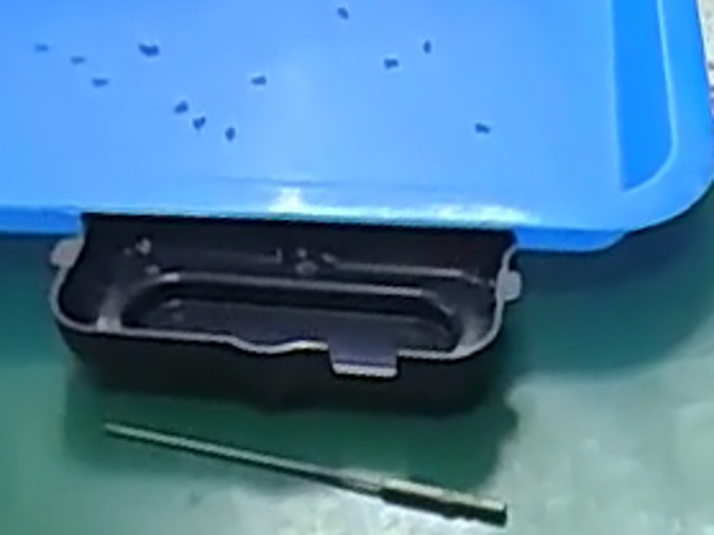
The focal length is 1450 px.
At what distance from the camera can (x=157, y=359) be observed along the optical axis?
36.3cm

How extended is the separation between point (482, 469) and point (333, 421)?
0.039 metres

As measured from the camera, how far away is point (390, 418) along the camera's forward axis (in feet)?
1.181

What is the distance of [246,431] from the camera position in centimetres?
36.1

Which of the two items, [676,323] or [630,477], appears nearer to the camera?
[630,477]

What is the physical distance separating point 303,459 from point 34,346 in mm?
82

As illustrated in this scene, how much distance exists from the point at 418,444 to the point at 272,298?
6.3cm

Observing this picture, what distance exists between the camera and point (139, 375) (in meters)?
0.368

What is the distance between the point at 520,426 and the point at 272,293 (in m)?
0.078

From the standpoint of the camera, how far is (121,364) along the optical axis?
1.204 feet

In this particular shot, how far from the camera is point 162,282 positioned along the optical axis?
1.298ft

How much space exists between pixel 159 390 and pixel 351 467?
53 millimetres

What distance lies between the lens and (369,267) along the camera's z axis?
1.255 feet

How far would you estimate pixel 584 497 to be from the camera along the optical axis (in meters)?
0.338

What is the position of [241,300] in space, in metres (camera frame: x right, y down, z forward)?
(-0.030, 0.009, 0.392)

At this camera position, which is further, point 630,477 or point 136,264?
point 136,264

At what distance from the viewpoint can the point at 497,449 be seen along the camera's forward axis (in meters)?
0.352

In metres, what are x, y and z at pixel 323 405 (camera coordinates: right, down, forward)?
(-0.008, 0.034, 0.361)

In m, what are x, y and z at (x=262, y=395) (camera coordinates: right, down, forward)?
(-0.022, 0.031, 0.363)
